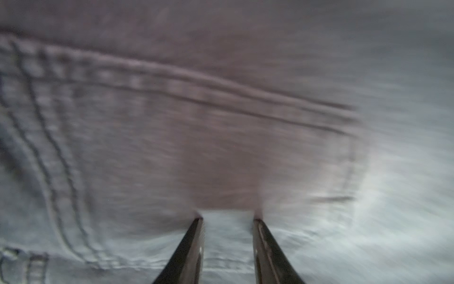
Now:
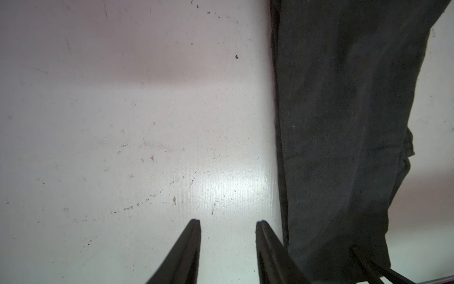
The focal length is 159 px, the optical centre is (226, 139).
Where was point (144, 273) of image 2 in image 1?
out of view
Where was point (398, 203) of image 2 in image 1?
out of view
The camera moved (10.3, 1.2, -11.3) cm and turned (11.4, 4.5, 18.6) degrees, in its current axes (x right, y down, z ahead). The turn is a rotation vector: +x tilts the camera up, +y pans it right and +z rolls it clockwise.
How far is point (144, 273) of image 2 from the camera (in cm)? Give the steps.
In image 1: out of view, so can't triangulate
Depth ≈ 23.5 cm
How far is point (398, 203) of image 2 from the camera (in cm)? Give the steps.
In image 1: out of view, so can't triangulate
Depth ≈ 28.2 cm
